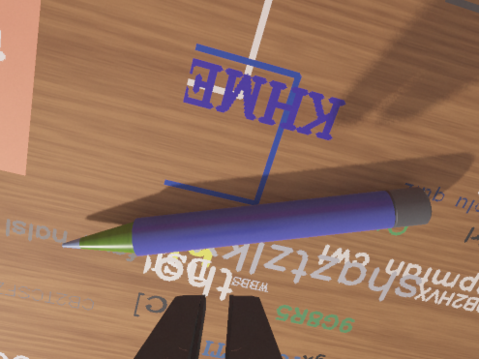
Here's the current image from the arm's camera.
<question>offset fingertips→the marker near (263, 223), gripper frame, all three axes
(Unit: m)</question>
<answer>Roughly 0.015 meters to the right, 0.011 meters up and 0.028 meters forward.</answer>
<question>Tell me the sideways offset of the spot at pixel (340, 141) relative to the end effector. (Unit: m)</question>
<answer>About 0.046 meters to the right, I think.</answer>
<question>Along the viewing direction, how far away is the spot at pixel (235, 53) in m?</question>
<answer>0.126 meters, roughly.</answer>
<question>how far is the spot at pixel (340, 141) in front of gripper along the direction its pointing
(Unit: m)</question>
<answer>Around 0.042 meters to go.</answer>
